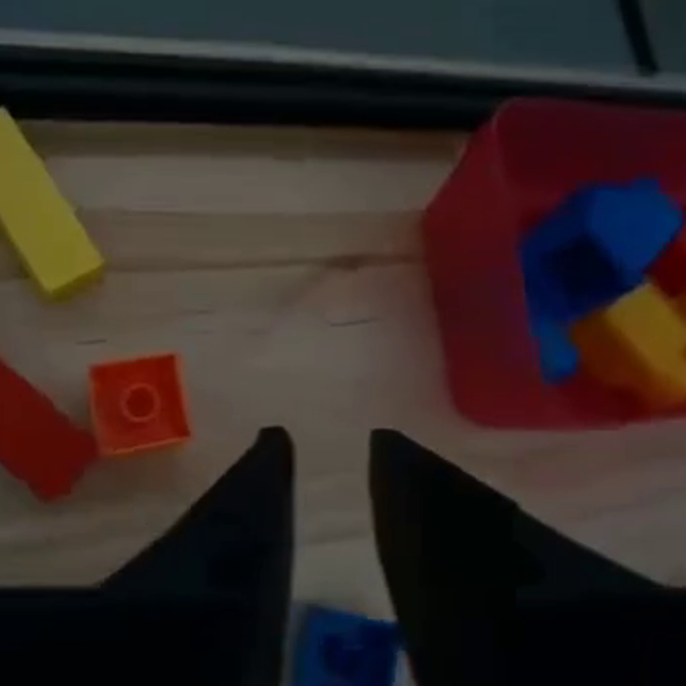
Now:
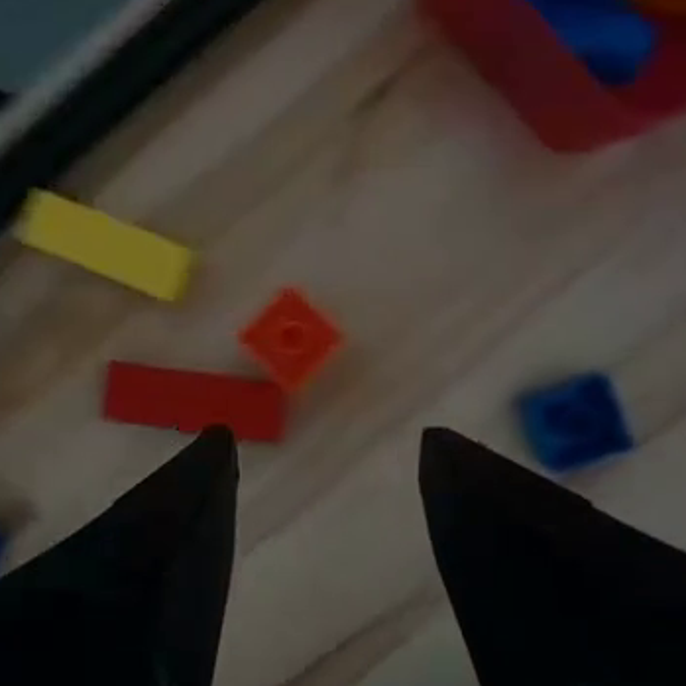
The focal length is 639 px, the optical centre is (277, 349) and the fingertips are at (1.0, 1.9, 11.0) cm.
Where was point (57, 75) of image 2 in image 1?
[112, 43]
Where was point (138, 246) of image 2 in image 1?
[58, 226]
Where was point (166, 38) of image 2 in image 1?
[213, 84]
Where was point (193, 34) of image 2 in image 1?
[239, 103]
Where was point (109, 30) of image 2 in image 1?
[187, 48]
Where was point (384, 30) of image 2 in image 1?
[385, 221]
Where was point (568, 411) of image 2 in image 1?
[344, 646]
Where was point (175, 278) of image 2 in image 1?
[70, 276]
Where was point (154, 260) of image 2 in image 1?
[62, 248]
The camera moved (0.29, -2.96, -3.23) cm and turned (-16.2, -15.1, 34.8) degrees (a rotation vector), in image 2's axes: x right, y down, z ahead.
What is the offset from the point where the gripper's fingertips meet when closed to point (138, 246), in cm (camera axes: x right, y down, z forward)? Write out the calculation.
Same point in image 1: (58, 226)
Lens distortion: small
Without the rotation = (58, 226) rotated by (16.2, 15.1, -34.8) degrees = (133, 153)
Disparity in y = 153 - 246 = -93 px
Pixels from centre = 153 - 349 = -196 px
Depth = (focal length * move down - pixels from centre * move ahead) / disparity = (639 * (-2.96) - (-196) * (-3.23)) / (-93) = (-1891.44 - 633.08) / (-93) = -2524.52 / (-93) = 27.1 cm
Right of the camera = (x - centre x) * depth / focal length = (138 - 277) * 27.1 / 639 = -5.9 cm
Down from the camera = (y - centre y) * depth / focal length = (246 - 349) * 27.1 / 639 = -4.4 cm
Offset = (right, down, depth) - fingertips = (-5.9, -4.4, 27.1) - (1.0, 1.9, 11.0) = (-6.9, -6.3, 16.1) cm
If I closed now, would that point be between the fingertips? no
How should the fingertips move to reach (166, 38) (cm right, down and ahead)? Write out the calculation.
Same point in image 1: (213, 84)
Lens distortion: small
Without the rotation = (213, 84) rotated by (16.2, 15.1, -34.8) degrees = (158, -91)
Disparity in y = -91 - 38 = -129 px
Pixels from centre = -91 - 349 = -440 px
Depth = (focal length * move down - pixels from centre * move ahead) / disparity = (639 * (-2.96) - (-440) * (-3.23)) / (-129) = (-1891.44 - 1421.2) / (-129) = -3312.64 / (-129) = 25.7 cm
Right of the camera = (x - centre x) * depth / focal length = (166 - 277) * 25.7 / 639 = -4.5 cm
Down from the camera = (y - centre y) * depth / focal length = (38 - 349) * 25.7 / 639 = -12.5 cm
Offset = (right, down, depth) - fingertips = (-4.5, -12.5, 25.7) - (1.0, 1.9, 11.0) = (-5.5, -14.4, 14.7) cm
If I closed now, would that point be between the fingertips? no
